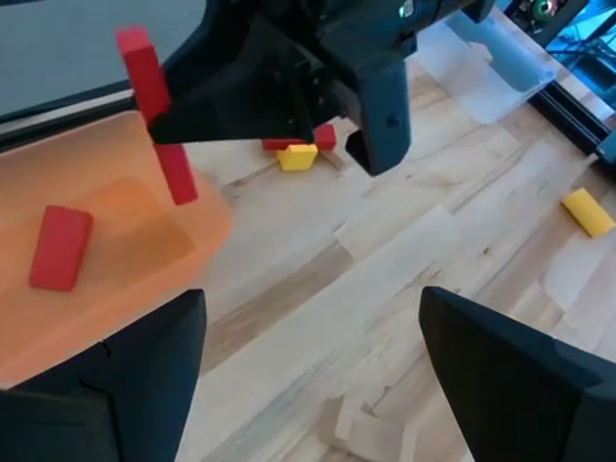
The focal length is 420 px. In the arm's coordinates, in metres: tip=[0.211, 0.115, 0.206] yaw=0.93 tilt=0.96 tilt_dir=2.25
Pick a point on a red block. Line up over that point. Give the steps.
Red block: pixel (148, 82)
Where the gripper would land: (186, 425)
Gap right in the image ≈ -0.059 m
Gap up in the image ≈ 0.127 m
Image right, in the arm's axes = (cos(yaw), sin(yaw)) = (cos(0.93), sin(0.93)) = (0.598, 0.802)
Image up, in the arm's axes = (-sin(yaw), cos(yaw)) = (-0.802, 0.598)
Move = gap right × image right + gap up × image up = -0.059 × (0.598, 0.802) + 0.127 × (-0.802, 0.598) = (-0.137, 0.029) m
Target = tip + move = (0.211, 0.115) + (-0.137, 0.029) = (0.074, 0.144) m
Distance to move = √((-0.137)² + 0.029²) = 0.140 m
Already lined up (within 0.02 m)? 0.140 ≥ 0.02, so no
